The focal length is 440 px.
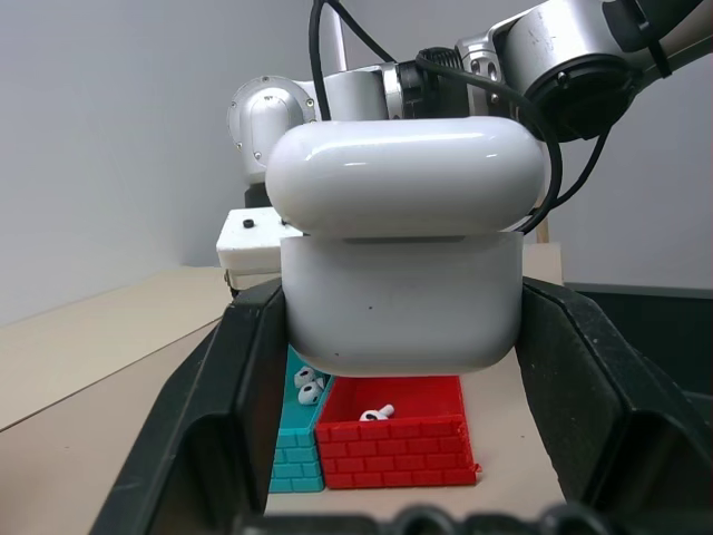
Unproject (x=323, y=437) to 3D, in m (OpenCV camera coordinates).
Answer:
(-0.015, 0.078, 0.204)

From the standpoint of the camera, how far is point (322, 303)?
0.283 feet

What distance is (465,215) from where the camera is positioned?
75 millimetres

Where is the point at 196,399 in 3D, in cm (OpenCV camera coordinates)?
(-2.3, 1.8, 6.2)

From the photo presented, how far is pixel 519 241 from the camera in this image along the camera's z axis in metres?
0.084

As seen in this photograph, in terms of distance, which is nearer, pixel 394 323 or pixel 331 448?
pixel 394 323

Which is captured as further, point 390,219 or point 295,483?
point 295,483

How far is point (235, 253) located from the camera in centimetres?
19.9

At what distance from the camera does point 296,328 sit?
8.9 cm

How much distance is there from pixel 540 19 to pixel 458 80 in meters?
0.056

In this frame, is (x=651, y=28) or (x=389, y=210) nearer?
(x=389, y=210)

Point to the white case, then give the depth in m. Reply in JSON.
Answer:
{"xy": [401, 266], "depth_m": 0.085}

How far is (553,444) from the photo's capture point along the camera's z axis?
7.5 cm

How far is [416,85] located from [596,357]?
9.40 inches

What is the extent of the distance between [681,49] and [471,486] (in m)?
0.260

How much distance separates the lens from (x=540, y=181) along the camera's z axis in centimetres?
7.4

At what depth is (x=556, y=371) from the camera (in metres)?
0.074

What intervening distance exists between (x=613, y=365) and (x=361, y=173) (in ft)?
0.156
